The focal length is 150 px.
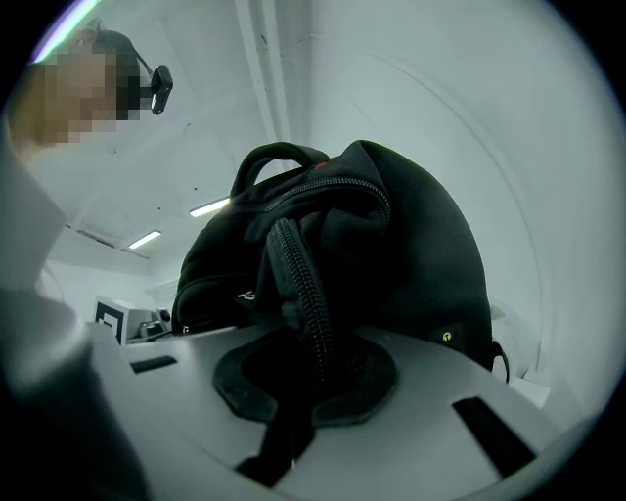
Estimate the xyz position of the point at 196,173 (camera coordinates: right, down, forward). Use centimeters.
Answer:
(-199.5, -125.9, 197.4)

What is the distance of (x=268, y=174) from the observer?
2.520 m

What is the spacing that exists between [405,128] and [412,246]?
0.576 m

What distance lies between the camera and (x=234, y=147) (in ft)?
6.019

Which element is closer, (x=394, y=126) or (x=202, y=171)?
(x=394, y=126)

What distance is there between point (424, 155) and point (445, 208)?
0.457 meters

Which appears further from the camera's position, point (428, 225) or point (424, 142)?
point (424, 142)

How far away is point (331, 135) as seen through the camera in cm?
100.4

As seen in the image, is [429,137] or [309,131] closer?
[429,137]

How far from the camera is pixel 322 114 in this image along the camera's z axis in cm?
100.1

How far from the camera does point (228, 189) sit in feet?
8.617

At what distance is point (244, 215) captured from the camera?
13.3 cm

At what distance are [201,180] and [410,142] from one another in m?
3.056

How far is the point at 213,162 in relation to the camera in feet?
6.369

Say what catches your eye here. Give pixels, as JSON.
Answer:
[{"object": "backpack", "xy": [400, 245]}]

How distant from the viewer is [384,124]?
478mm

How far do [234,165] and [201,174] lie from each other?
60.1 cm

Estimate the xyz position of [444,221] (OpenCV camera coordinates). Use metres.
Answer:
(0.116, -0.023, 0.104)
